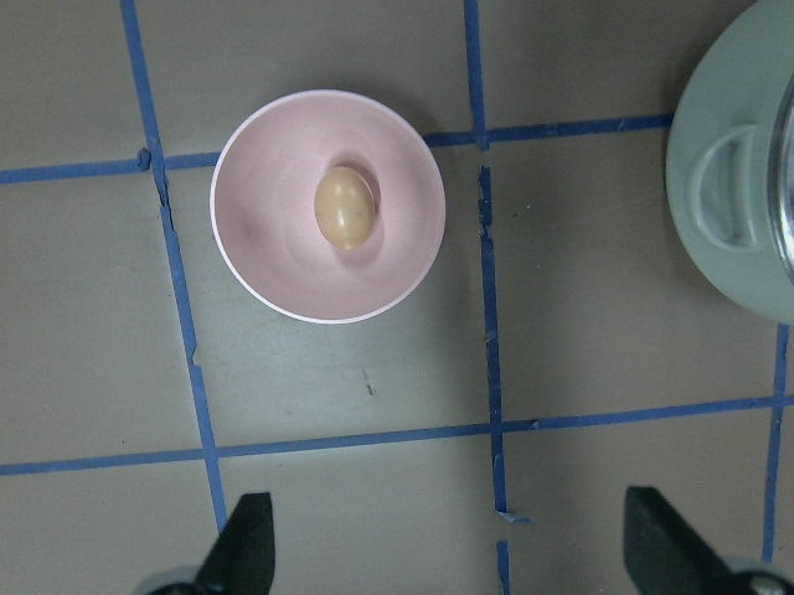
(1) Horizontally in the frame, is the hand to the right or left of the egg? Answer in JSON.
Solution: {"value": "right"}
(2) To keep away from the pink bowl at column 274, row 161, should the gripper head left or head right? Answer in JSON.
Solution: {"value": "right"}
